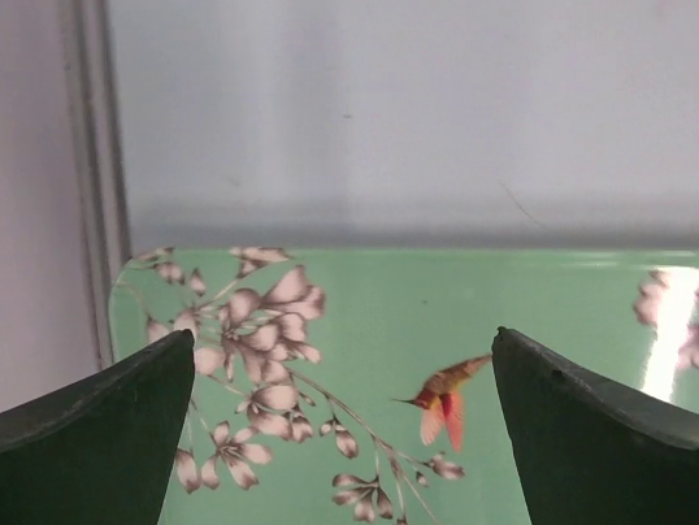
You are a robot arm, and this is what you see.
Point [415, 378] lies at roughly 11.9 inches from the camera.
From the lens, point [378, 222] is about 11.5 inches away.
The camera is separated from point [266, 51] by 11.2 inches.
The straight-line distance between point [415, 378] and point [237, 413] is 4.8 inches.
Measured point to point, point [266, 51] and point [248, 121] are 1.5 inches apart.
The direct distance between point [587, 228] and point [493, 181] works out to 2.2 inches.
